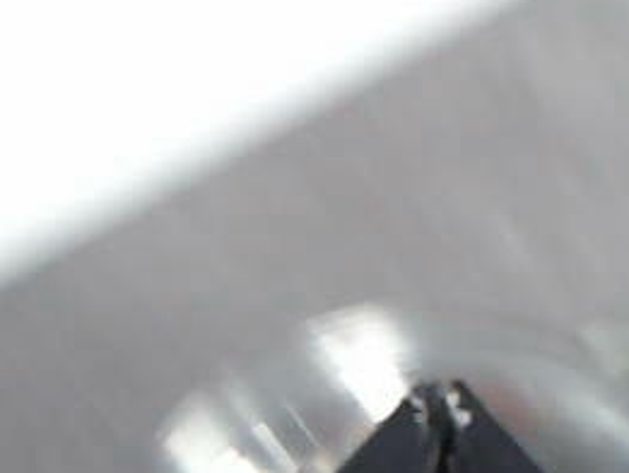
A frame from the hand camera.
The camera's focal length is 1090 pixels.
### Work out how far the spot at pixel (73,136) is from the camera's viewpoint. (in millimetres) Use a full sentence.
The distance from the camera to the spot at pixel (73,136) is 863 millimetres.

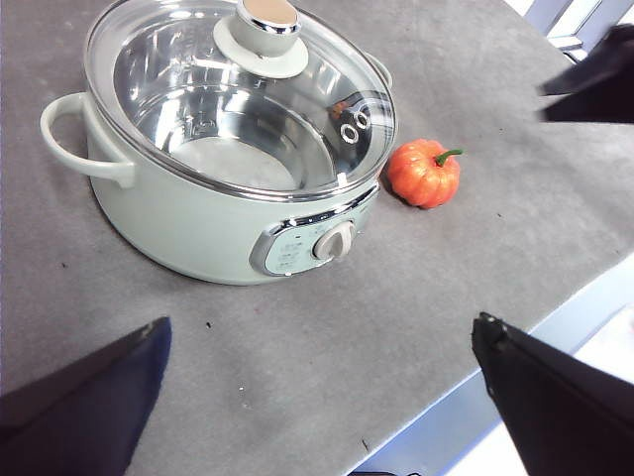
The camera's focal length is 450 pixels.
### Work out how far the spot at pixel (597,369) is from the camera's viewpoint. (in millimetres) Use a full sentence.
The distance from the camera to the spot at pixel (597,369) is 97 millimetres.

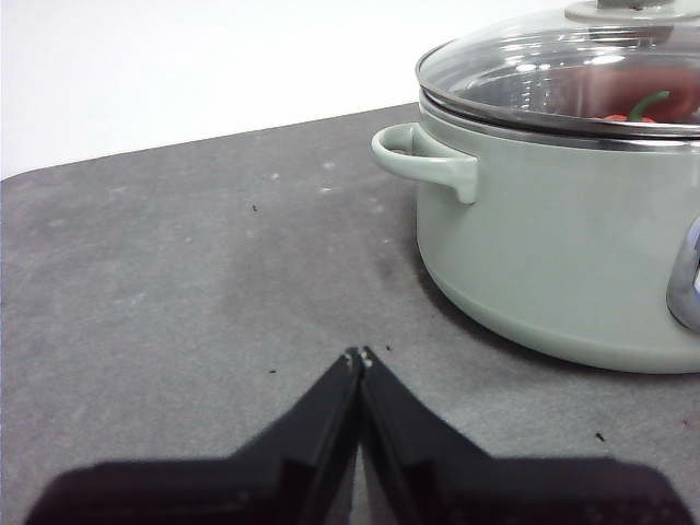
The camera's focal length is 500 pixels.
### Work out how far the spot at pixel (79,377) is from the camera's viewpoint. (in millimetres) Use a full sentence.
The distance from the camera to the spot at pixel (79,377) is 321 millimetres.

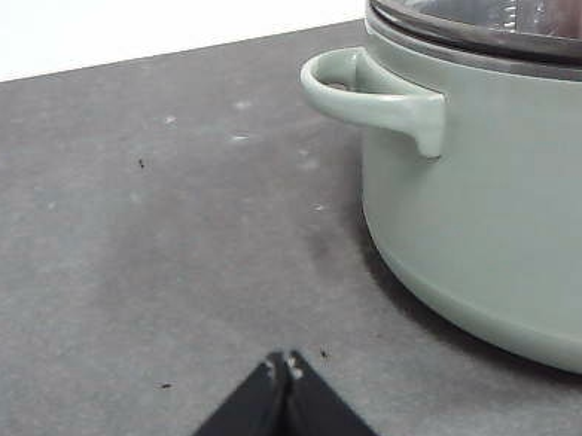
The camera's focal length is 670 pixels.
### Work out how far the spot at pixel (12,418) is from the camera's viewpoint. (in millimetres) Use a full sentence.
The distance from the camera to the spot at pixel (12,418) is 296 millimetres.

